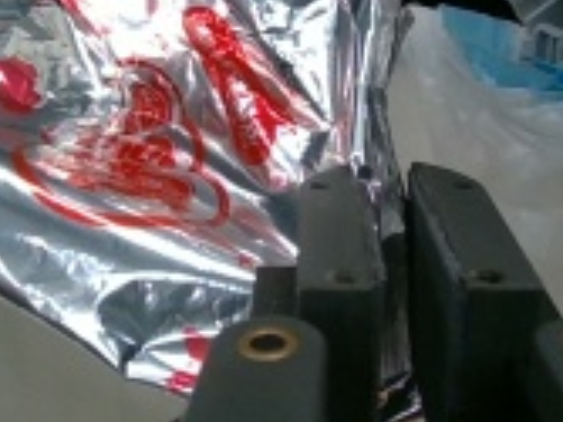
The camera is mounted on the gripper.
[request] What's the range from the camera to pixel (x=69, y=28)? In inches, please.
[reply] 5.8
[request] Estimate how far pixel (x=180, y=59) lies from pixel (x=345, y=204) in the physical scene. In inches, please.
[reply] 2.2
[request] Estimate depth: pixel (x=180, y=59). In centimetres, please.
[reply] 13.7
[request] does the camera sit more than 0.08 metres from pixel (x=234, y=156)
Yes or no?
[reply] yes
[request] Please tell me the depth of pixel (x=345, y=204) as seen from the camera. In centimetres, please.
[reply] 9.5
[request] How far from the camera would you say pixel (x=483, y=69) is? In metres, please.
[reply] 0.203
